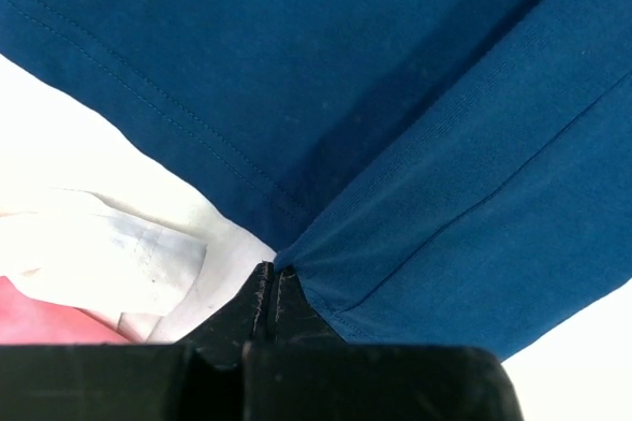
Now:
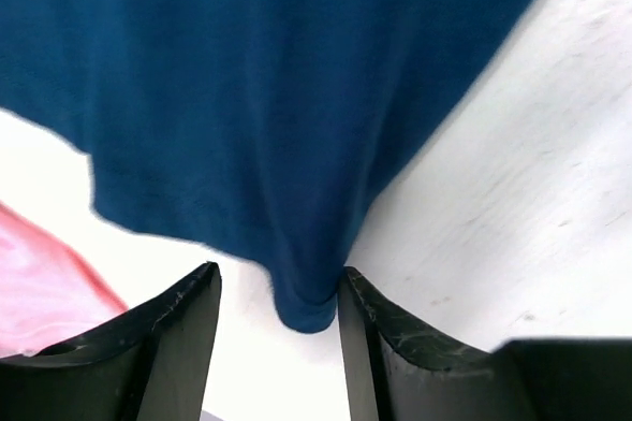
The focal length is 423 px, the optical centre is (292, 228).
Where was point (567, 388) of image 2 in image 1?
on the gripper
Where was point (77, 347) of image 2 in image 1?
on the gripper
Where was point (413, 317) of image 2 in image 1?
on the gripper
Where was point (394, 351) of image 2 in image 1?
on the gripper
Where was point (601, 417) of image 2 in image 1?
on the gripper
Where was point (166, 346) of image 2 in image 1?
on the gripper
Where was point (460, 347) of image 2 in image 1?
on the gripper
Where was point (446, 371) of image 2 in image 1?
on the gripper
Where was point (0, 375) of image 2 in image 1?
on the gripper
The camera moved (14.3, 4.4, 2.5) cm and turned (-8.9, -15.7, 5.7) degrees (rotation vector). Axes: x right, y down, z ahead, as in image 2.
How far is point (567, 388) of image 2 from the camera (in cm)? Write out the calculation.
In image 1: it moves with the camera, so can't triangulate
Estimated depth ≈ 3.2 cm
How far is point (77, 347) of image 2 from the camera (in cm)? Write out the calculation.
In image 1: it moves with the camera, so can't triangulate
Estimated depth ≈ 7.8 cm
